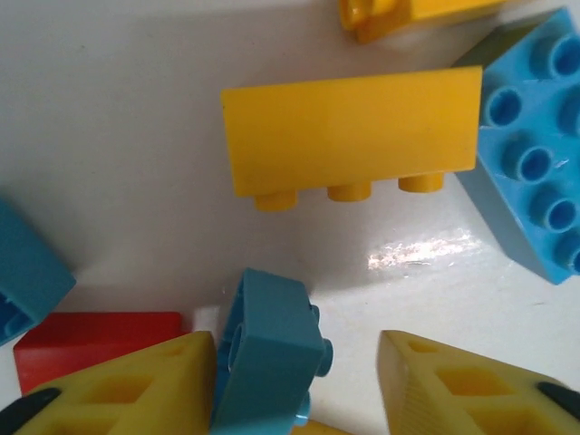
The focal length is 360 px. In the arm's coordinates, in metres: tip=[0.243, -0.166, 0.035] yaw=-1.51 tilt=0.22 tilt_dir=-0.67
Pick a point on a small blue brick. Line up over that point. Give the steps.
Small blue brick: pixel (272, 345)
Spot straight below the gripper: (296, 349)
Gap right in the picture ≈ -0.007 m
Gap up in the picture ≈ 0.012 m
Picture right, in the arm's axes = (cos(yaw), sin(yaw)) = (cos(-1.51), sin(-1.51)) = (0.061, -0.998)
Picture up, in the arm's axes = (-sin(yaw), cos(yaw)) = (0.998, 0.061)
Move = gap right × picture right + gap up × picture up = -0.007 × (0.061, -0.998) + 0.012 × (0.998, 0.061) = (0.012, 0.008) m
Target = tip + move = (0.243, -0.166) + (0.012, 0.008) = (0.255, -0.158) m
Distance to move = √(0.012² + 0.008²) = 0.014 m
Lined up before moving (within 0.02 m)? 0.014 < 0.02, so yes
